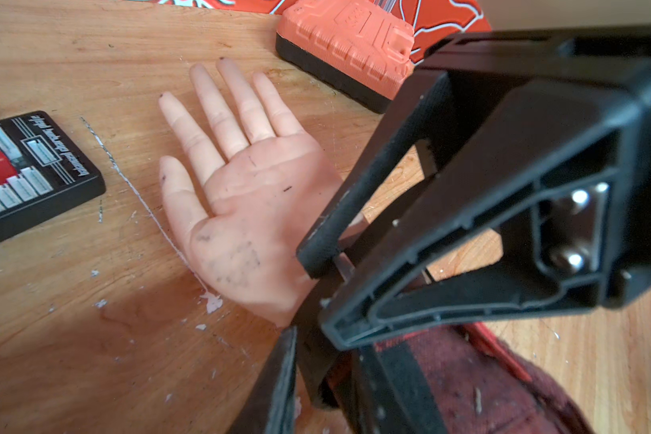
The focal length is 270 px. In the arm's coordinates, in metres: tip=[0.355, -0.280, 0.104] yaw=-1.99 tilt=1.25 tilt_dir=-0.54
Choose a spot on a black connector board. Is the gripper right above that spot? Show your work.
Black connector board: pixel (15, 173)
Where the gripper would land: (321, 338)
Offset right in the picture ≈ -0.165 m
Offset up in the picture ≈ 0.083 m
Picture right, in the arm's axes = (cos(yaw), sin(yaw)) = (cos(-1.99), sin(-1.99)) = (-0.407, -0.913)
Picture up, in the arm's axes = (-sin(yaw), cos(yaw)) = (0.913, -0.407)
Move = offset right · picture right + offset up · picture up = -0.165 · (-0.407, -0.913) + 0.083 · (0.913, -0.407) = (0.143, 0.117) m
Target = tip + move = (0.355, -0.280) + (0.143, 0.117) = (0.498, -0.163) m
Length of the move = √(0.143² + 0.117²) = 0.185 m
Lined up (within 0.02 m)? 0.185 ≥ 0.02, so no
